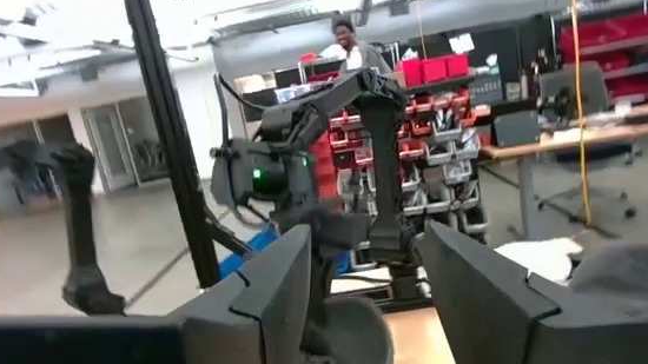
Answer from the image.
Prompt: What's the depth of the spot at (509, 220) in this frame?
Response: about 3.03 m

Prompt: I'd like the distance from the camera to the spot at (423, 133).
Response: about 2.25 m

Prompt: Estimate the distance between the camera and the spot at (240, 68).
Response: about 5.38 m

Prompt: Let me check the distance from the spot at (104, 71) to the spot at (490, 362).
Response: about 6.28 m

